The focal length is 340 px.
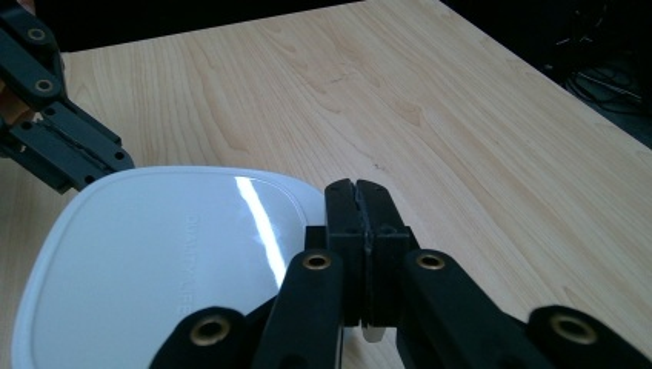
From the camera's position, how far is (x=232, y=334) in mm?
55

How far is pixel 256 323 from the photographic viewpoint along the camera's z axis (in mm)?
62

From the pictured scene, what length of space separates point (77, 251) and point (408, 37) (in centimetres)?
42.1

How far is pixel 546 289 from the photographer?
0.223 meters

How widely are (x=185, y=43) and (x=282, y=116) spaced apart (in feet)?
0.570

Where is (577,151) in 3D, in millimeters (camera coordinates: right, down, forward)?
(232, -30, 305)

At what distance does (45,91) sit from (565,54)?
1778 mm

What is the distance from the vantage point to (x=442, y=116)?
328mm

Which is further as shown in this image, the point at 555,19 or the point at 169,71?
the point at 555,19

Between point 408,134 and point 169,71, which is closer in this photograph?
point 408,134

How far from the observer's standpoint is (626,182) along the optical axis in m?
0.284

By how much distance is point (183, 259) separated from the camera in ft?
0.311

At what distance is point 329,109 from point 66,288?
272 millimetres

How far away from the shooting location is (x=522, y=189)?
27.5cm

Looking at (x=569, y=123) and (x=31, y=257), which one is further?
(x=569, y=123)

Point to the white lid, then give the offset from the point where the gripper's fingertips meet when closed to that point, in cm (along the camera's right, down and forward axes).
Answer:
(154, 254), offset (-5.7, 1.3, -1.9)

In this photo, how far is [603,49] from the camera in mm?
1509

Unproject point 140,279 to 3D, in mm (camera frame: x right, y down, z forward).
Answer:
(-50, 26, 90)
